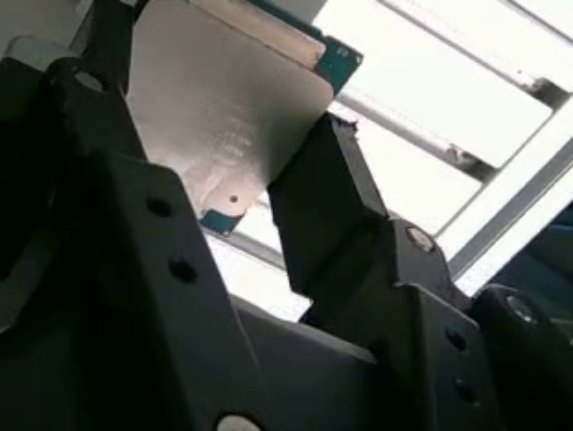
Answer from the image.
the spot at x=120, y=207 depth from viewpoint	8 cm
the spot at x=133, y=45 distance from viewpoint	13 cm
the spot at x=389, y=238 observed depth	12 cm
